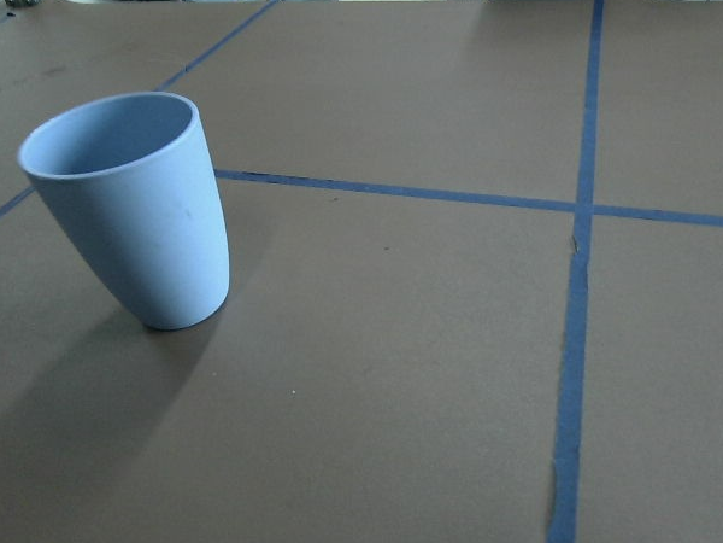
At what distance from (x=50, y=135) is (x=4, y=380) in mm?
129

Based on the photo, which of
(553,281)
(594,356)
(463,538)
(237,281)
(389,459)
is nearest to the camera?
(463,538)

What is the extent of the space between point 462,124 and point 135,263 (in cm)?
28.1

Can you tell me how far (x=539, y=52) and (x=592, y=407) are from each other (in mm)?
395

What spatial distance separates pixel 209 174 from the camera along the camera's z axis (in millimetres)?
269

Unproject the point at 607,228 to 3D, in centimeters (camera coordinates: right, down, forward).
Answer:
(14.5, -2.5, 32.8)

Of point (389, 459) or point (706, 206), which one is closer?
point (389, 459)

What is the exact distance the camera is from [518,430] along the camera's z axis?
237mm

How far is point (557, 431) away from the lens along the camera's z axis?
23.5 cm

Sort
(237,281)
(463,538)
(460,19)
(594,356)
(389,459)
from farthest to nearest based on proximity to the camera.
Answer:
(460,19)
(237,281)
(594,356)
(389,459)
(463,538)

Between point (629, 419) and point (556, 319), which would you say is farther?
point (556, 319)

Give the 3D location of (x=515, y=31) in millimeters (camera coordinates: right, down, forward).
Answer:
(158, -245, 571)

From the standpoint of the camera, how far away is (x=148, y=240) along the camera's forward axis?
0.249 m

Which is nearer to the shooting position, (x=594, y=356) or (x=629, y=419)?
(x=629, y=419)

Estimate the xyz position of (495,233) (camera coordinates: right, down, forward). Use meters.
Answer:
(0.081, -0.023, 0.335)

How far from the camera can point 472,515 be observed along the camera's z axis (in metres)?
0.213

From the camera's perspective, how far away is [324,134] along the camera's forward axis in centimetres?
45.1

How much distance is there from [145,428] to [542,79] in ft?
1.371

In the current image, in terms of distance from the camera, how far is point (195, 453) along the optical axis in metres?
0.245

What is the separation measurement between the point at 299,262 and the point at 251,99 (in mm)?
247

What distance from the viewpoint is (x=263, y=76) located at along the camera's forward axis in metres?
0.552

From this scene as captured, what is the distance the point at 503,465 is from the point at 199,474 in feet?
0.417

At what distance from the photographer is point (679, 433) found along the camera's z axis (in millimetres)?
228
